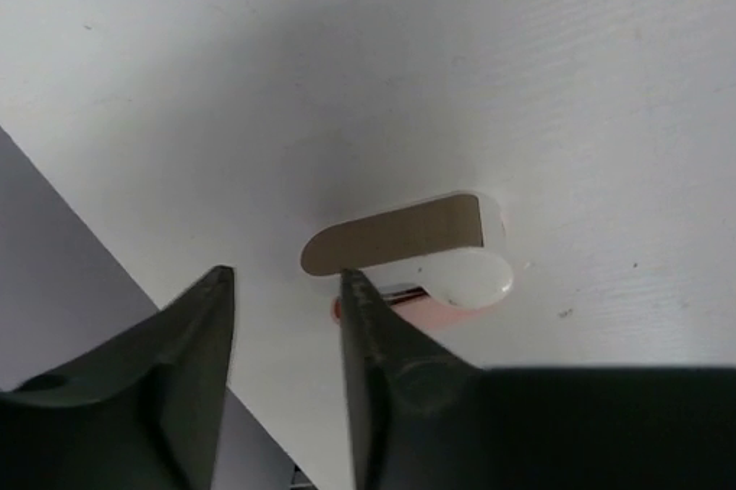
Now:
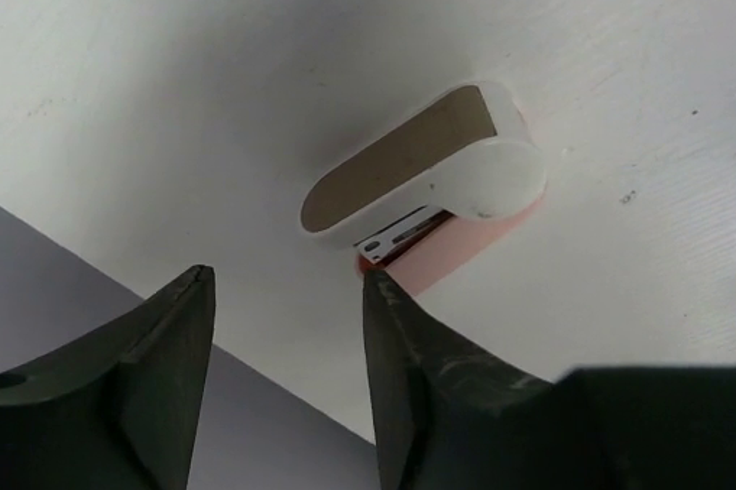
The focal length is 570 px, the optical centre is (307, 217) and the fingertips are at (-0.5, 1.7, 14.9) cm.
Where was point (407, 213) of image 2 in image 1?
[392, 283]
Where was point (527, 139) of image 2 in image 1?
[504, 253]
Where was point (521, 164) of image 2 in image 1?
[495, 274]
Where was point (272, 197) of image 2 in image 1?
[279, 230]
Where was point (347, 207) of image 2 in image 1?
[344, 263]
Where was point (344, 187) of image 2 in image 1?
[346, 245]
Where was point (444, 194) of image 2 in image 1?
[427, 278]
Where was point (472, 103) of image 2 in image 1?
[470, 212]
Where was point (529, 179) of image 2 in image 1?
[497, 287]
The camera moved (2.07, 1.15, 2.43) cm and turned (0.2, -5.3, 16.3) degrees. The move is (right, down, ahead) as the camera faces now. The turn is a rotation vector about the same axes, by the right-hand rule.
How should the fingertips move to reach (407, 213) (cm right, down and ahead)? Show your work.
Match in image 1: (392, 283)
Lens distortion: small
Without the rotation = (392, 283) rotated by (-0.2, 5.3, -16.3) degrees = (462, 252)
Parallax in x = 462 - 407 = 55 px
Pixels from centre = 462 - 307 = 155 px
Depth = (focal length × move right - pixels from centre × move ahead) / parallax = (570 × 2.07 - 155 × 2.43) / 55 = (1179.9 - 376.65) / 55 = 803.25 / 55 = 14.6 cm
Right of the camera = (x - centre x) × depth / focal length = (407 - 307) × 14.6 / 570 = 2.6 cm
Down from the camera = (y - centre y) × depth / focal length = (213 - 217) × 14.6 / 570 = -0.1 cm
Offset = (right, down, depth) - fingertips = (2.6, -0.1, 14.6) - (-0.5, 1.7, 14.9) = (3.1, -1.8, -0.3) cm
Between the fingers? maybe
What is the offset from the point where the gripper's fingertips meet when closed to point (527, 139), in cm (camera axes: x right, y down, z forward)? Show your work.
Match in image 1: (504, 253)
Lens distortion: small
Without the rotation = (504, 253) rotated by (-0.2, 5.3, -16.3) degrees = (567, 190)
Parallax in y = 190 - 139 = 51 px
Pixels from centre = 190 - 217 = -27 px
Depth = (focal length × move down - pixels from centre × move ahead) / parallax = (570 × 1.15 - (-27) × 2.43) / 51 = (655.5 - (-65.61)) / 51 = 721.11 / 51 = 14.1 cm
Right of the camera = (x - centre x) × depth / focal length = (527 - 307) × 14.1 / 570 = 5.4 cm
Down from the camera = (y - centre y) × depth / focal length = (139 - 217) × 14.1 / 570 = -1.9 cm
Offset = (right, down, depth) - fingertips = (5.4, -1.9, 14.1) - (-0.5, 1.7, 14.9) = (5.9, -3.6, -0.8) cm
Between the fingers? no
